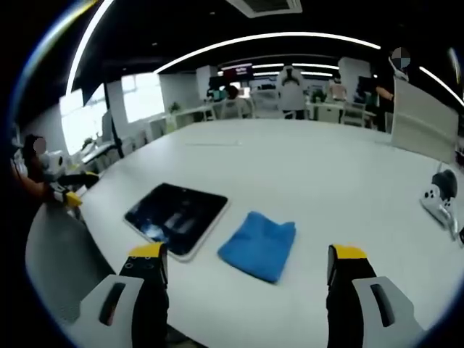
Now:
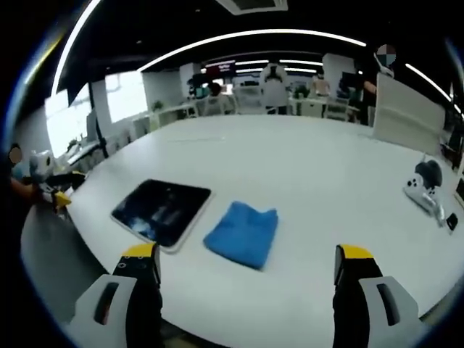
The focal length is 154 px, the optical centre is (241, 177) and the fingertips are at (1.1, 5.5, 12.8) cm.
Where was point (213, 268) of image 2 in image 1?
[226, 280]
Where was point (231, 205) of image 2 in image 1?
[248, 216]
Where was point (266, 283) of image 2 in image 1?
[279, 296]
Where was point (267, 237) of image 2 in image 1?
[284, 251]
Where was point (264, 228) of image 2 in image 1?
[281, 242]
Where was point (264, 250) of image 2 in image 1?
[280, 264]
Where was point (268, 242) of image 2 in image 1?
[284, 256]
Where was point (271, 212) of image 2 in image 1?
[289, 224]
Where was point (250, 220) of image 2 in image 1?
[266, 232]
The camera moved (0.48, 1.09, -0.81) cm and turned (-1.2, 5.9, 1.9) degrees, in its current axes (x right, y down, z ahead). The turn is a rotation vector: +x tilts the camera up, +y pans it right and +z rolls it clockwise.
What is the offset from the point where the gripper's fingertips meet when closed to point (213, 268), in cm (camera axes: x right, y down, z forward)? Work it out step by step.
Match in image 1: (226, 280)
Lens distortion: too large to triangulate
Depth ≈ 17.7 cm
Right of the camera ≈ -3.7 cm
Down from the camera ≈ 12.1 cm
Offset = (right, down, depth) − fingertips = (-3.7, 12.1, 17.7) − (1.1, 5.5, 12.8) = (-4.8, 6.6, 4.9) cm
If I closed now, would that point be between the fingertips? no
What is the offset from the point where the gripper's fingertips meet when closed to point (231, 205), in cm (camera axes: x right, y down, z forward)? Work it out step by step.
Match in image 1: (248, 216)
Lens distortion: small
Corrected for the turn = (248, 216) rotated by (1.2, -5.9, -1.9) degrees = (233, 213)
Shift in y = 213 − 205 = 8 px, too small to triangulate
Depth ≈ 26.4 cm
Right of the camera = (x − centre x) × depth ÷ focal length = (231 − 241) × 26.4 ÷ 154 = -1.7 cm
Down from the camera = (y − centre y) × depth ÷ focal length = (205 − 177) × 26.4 ÷ 154 = 4.8 cm
Offset = (right, down, depth) − fingertips = (-1.7, 4.8, 26.4) − (1.1, 5.5, 12.8) = (-2.8, -0.7, 13.6) cm
If I closed now, would that point be between the fingertips? no
